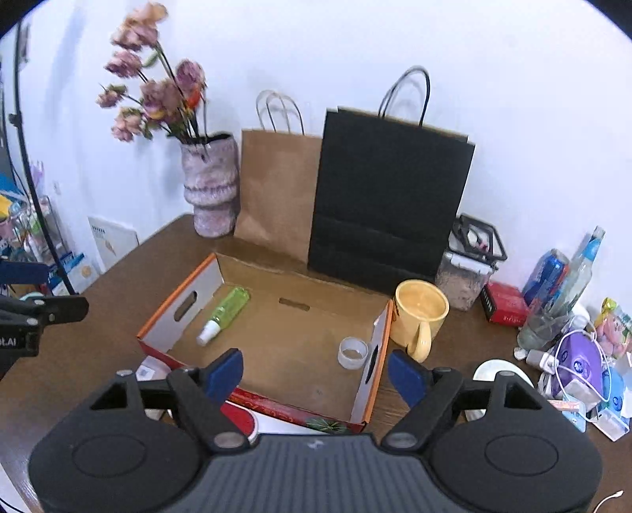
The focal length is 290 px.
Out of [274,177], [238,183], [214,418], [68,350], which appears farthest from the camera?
[238,183]

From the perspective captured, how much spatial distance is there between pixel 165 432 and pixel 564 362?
572mm

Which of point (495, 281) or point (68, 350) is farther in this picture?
point (495, 281)

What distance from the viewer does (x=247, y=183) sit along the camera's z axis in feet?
2.082

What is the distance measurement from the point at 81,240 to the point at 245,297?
4.783 feet

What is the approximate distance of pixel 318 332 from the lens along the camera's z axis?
49.4 cm

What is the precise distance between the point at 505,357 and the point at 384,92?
1.820ft

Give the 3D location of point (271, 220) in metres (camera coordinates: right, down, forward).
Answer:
(-0.102, -0.142, 0.635)

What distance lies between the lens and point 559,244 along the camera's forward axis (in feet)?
1.579

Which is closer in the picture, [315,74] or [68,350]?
[68,350]

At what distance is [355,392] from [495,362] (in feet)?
0.729

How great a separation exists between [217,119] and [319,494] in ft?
2.484

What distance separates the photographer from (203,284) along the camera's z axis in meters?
0.501

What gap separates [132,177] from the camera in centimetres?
83.0

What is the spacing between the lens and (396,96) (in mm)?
457

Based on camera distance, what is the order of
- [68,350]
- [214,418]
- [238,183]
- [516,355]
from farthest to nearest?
[238,183] > [516,355] > [68,350] > [214,418]

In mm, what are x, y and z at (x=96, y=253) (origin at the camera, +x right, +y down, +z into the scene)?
(-1191, -171, 1252)

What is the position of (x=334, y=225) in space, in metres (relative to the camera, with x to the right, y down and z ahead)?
(0.032, -0.112, 0.550)

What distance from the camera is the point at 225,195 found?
63.1cm

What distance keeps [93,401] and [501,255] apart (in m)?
0.585

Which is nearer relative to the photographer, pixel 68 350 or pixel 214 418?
pixel 214 418

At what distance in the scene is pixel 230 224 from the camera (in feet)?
2.309

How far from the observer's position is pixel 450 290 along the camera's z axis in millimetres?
544
